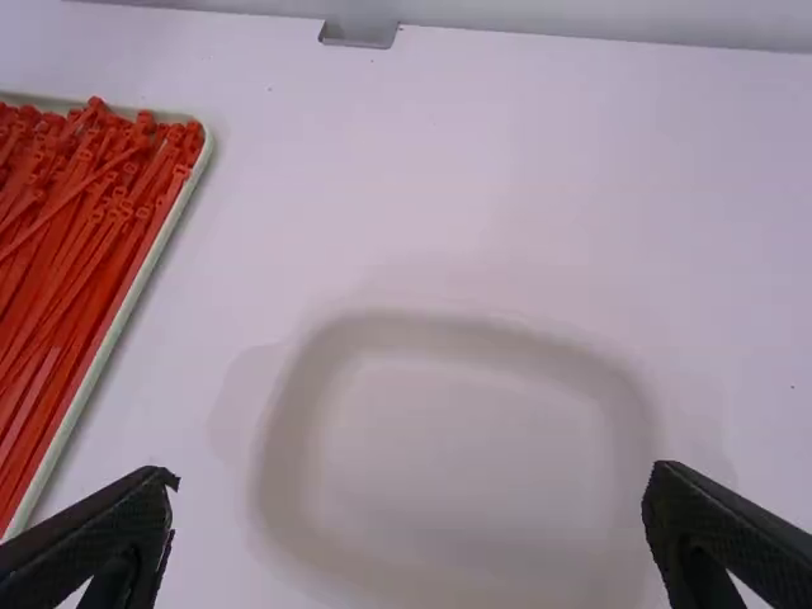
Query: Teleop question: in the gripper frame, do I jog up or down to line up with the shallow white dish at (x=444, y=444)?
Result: Down.
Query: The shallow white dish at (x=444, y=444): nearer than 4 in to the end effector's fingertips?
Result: No.
